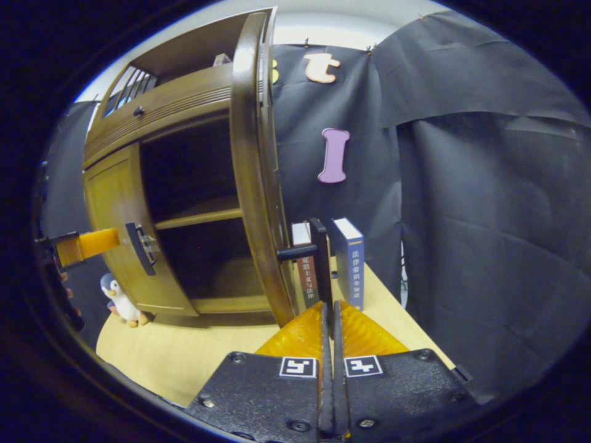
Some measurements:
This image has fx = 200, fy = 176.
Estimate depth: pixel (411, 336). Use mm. 348 millimetres
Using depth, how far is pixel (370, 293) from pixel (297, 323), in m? 0.556 metres
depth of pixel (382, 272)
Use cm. 110.8 centimetres
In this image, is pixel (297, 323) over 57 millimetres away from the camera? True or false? true
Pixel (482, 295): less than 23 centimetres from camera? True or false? false
